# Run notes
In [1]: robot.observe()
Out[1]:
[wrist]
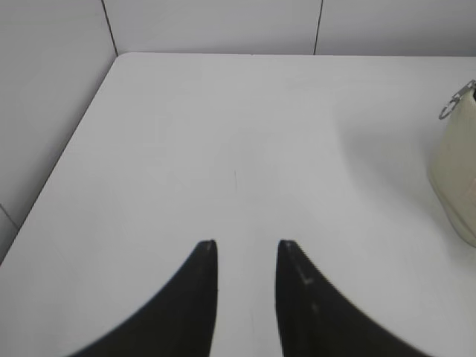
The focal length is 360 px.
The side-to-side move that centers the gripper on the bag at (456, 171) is 232 mm to the right.
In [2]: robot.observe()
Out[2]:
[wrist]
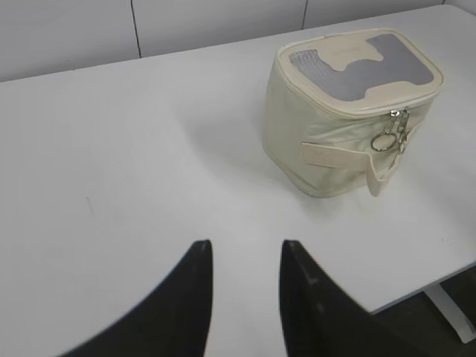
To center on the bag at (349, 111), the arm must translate right.
